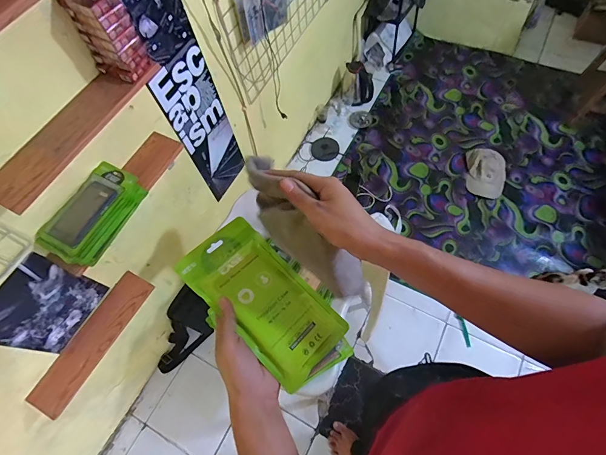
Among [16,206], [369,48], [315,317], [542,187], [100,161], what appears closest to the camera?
[315,317]

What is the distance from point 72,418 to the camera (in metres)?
1.08

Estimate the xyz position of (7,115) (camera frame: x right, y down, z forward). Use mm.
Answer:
(-536, -203, 625)

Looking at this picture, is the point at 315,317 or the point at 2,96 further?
the point at 2,96

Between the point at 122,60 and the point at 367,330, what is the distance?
1206 mm

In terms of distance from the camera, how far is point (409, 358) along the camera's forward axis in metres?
1.34

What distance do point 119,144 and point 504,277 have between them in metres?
0.85

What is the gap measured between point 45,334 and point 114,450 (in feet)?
2.32

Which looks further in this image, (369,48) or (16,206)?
(369,48)

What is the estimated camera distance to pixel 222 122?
1.16m

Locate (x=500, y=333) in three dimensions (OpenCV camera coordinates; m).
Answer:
(0.211, 0.113, 0.368)

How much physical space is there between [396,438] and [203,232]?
3.350 ft

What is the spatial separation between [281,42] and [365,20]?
82.3 cm

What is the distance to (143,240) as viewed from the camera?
1.05 meters

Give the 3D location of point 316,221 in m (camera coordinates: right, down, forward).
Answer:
(0.014, -0.007, 0.371)

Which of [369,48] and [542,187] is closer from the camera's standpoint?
[542,187]

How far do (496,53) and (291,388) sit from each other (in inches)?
93.72

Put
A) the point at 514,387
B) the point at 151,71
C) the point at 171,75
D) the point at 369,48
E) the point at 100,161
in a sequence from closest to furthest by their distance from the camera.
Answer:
the point at 514,387 → the point at 151,71 → the point at 100,161 → the point at 171,75 → the point at 369,48

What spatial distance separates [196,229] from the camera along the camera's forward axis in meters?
1.27

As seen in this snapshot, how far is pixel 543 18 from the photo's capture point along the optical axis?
210.3 cm

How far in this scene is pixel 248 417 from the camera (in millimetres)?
367

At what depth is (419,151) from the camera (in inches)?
70.89

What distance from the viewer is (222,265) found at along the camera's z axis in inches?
17.42
